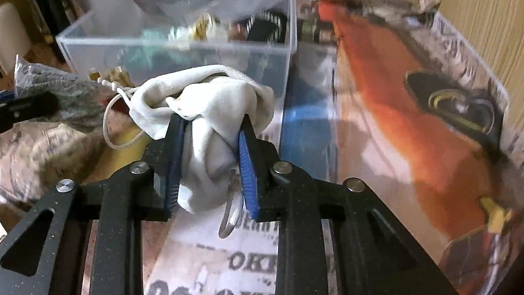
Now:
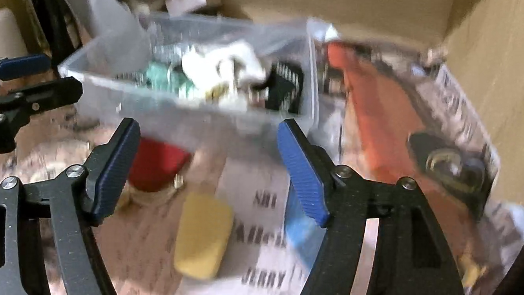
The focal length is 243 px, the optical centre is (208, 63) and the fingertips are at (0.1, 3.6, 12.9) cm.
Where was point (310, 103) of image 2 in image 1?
[289, 37]
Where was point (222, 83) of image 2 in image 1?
[204, 19]
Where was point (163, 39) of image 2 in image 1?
[155, 9]
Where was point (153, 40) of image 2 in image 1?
[146, 11]
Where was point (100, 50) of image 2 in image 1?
[96, 21]
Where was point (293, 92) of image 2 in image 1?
[276, 31]
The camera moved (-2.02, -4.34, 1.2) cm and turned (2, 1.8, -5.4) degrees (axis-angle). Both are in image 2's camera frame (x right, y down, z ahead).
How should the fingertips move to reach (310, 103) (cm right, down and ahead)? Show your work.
In image 1: (289, 37)
Lens distortion: too large to triangulate
Depth by eye ≈ 18.7 cm
Right of the camera ≈ 8.5 cm
Down from the camera ≈ 3.4 cm
From the fingertips = (right, down, depth) - fingertips = (8.5, 3.4, 18.7) - (0.1, 3.6, 12.9) = (8.4, -0.2, 5.8) cm
Is that point where the fingertips would close? no
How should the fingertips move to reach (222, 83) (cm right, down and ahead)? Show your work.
In image 1: (204, 19)
Lens distortion: small
Corrected for the turn = (204, 19) rotated by (-2, -1.8, 5.4) degrees = (200, 27)
Disparity in y = 27 - 83 = -56 px
Pixels from centre = 27 - 63 = -36 px
Depth = (focal length * move down - pixels from centre * move ahead) / disparity = (243 * (-4.34) - (-36) * 1.2) / (-56) = (-1054.62 - (-43.2)) / (-56) = -1011.42 / (-56) = 18.1 cm
Right of the camera = (x - centre x) * depth / focal length = (222 - 208) * 18.1 / 243 = 1.0 cm
Down from the camera = (y - centre y) * depth / focal length = (83 - 63) * 18.1 / 243 = 1.5 cm
From the fingertips = (right, down, depth) - fingertips = (1.0, 1.5, 18.1) - (0.1, 3.6, 12.9) = (0.9, -2.1, 5.2) cm
Is that point where the fingertips would close? no
